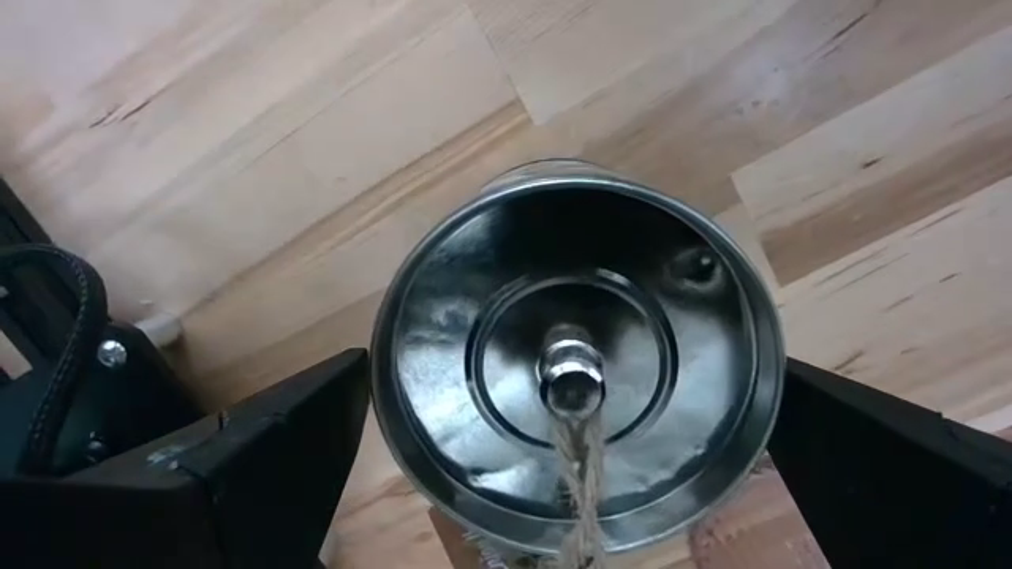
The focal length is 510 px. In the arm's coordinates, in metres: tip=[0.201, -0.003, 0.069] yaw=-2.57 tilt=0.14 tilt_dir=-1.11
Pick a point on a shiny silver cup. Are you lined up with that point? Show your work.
Shiny silver cup: pixel (577, 372)
Spot straight below the gripper: (557, 379)
Offset right in the picture ≈ 0.000 m
Offset up in the picture ≈ 0.012 m
Picture right, in the arm's axes = (cos(yaw), sin(yaw)) = (cos(-2.57), sin(-2.57)) = (-0.841, -0.541)
Picture up, in the arm's axes = (-sin(yaw), cos(yaw)) = (0.541, -0.841)
Move = offset right × picture right + offset up × picture up = 0.000 × (-0.841, -0.541) + 0.012 × (0.541, -0.841) = (0.006, -0.010) m
Goal = tip + move = (0.201, -0.003) + (0.006, -0.010) = (0.207, -0.013) m
Distance to move = √(0.006² + (-0.010)²) = 0.012 m
Lined up (within 0.02 m)? 0.012 < 0.02, so yes
